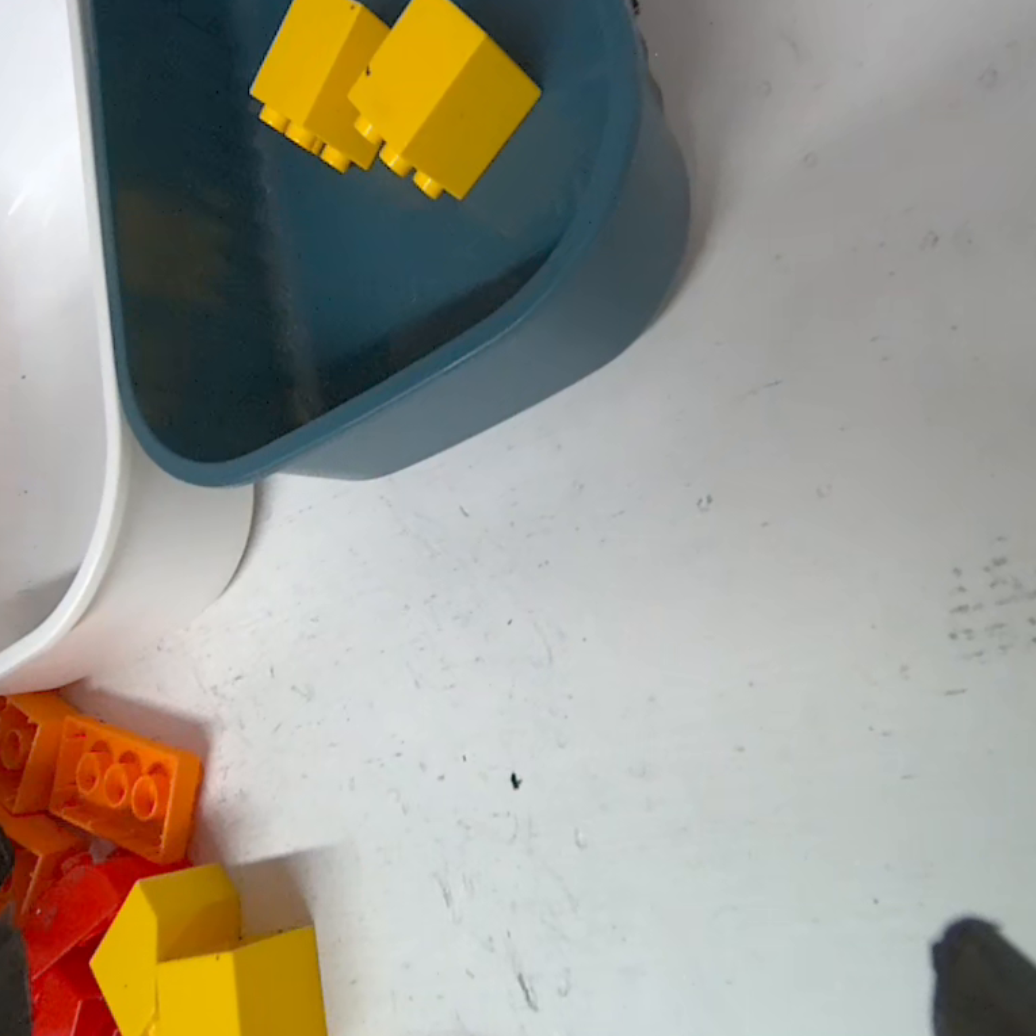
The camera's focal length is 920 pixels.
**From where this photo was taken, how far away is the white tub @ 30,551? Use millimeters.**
Looks like 376 mm.

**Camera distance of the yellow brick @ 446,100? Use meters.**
0.251 m.

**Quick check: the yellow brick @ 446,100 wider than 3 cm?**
Yes

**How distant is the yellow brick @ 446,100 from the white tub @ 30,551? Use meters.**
0.252 m or so.

